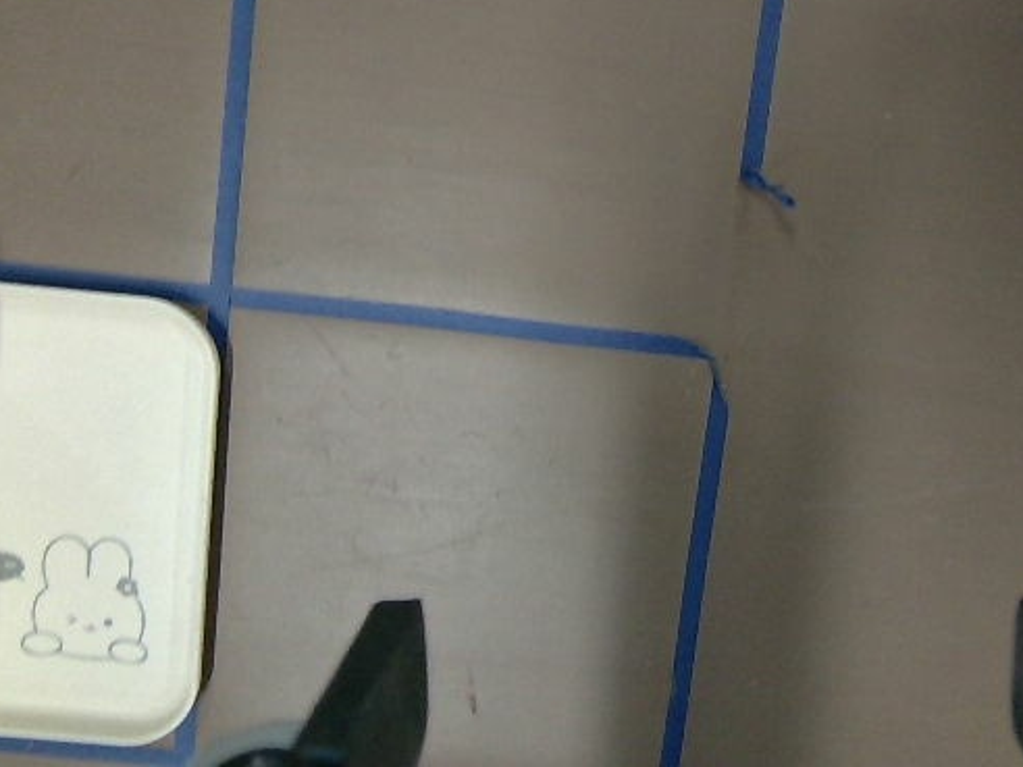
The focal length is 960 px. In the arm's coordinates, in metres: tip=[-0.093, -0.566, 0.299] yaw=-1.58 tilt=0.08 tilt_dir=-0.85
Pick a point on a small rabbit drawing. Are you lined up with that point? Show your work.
Small rabbit drawing: pixel (88, 605)
Where the gripper would land: (648, 352)
Offset right in the picture ≈ -0.274 m
Offset up in the picture ≈ -0.117 m
Picture right, in the arm's axes = (cos(yaw), sin(yaw)) = (cos(-1.58), sin(-1.58)) = (-0.009, -1.000)
Picture up, in the arm's axes = (-sin(yaw), cos(yaw)) = (1.000, -0.009)
Move = offset right × picture right + offset up × picture up = -0.274 × (-0.009, -1.000) + (-0.117) × (1.000, -0.009) = (-0.115, 0.275) m
New position = tip + move = (-0.093, -0.566) + (-0.115, 0.275) = (-0.208, -0.291) m
Distance to move = √((-0.115)² + 0.275²) = 0.298 m
Lined up (within 0.02 m)? 0.298 ≥ 0.02, so no
